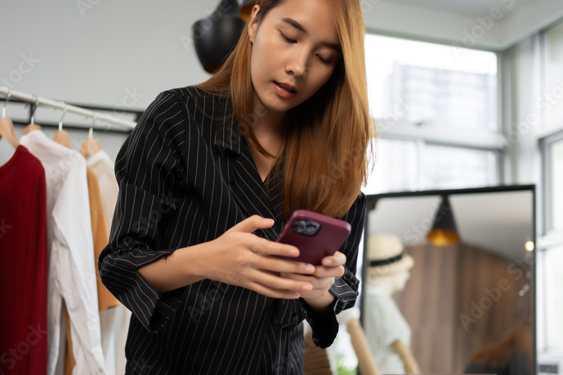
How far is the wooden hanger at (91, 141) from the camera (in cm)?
265.4
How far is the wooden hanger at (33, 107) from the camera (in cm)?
241.4
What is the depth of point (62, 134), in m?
2.49
